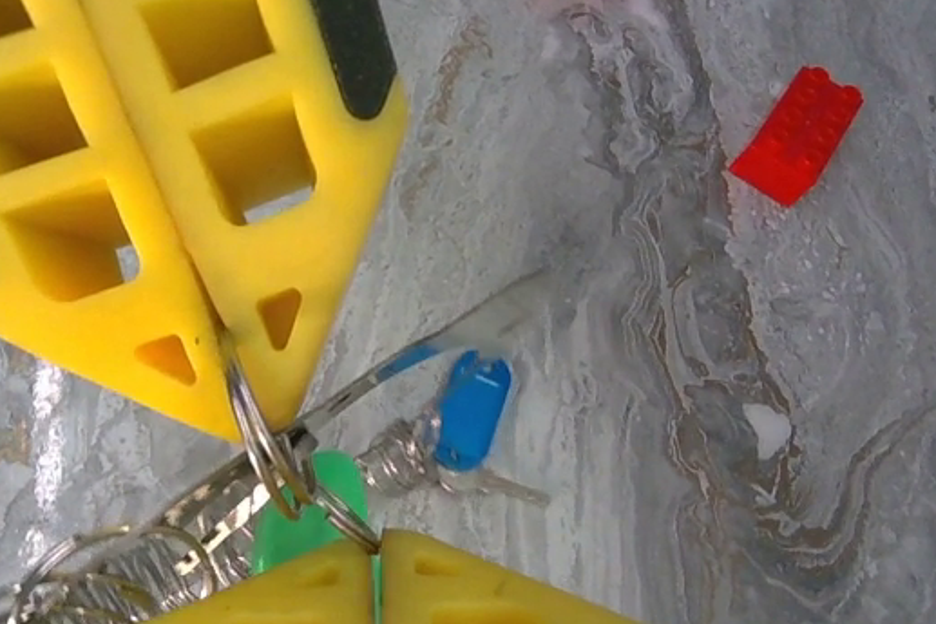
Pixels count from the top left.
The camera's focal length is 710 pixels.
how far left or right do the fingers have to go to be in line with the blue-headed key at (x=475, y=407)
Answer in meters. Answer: right 0.04 m
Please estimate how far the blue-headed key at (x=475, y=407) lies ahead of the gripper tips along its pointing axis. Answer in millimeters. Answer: 144 mm
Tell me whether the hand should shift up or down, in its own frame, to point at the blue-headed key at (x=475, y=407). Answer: down
